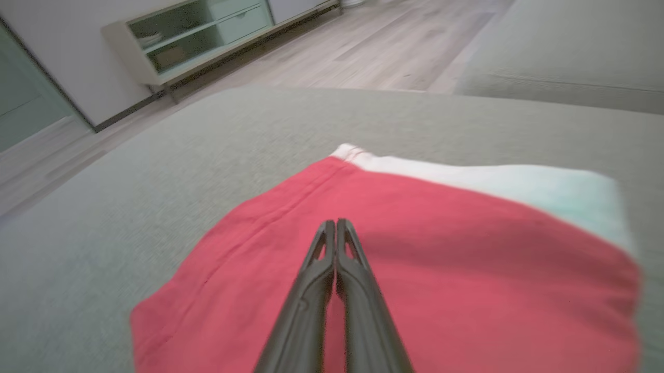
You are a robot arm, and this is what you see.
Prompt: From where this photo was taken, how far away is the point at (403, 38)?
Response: 63.9 inches

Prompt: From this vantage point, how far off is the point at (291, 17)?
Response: 81.7 inches

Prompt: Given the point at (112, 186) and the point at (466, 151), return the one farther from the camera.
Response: The point at (112, 186)

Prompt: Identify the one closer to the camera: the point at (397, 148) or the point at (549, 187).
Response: The point at (549, 187)

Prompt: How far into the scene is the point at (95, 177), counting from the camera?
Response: 12.8 inches

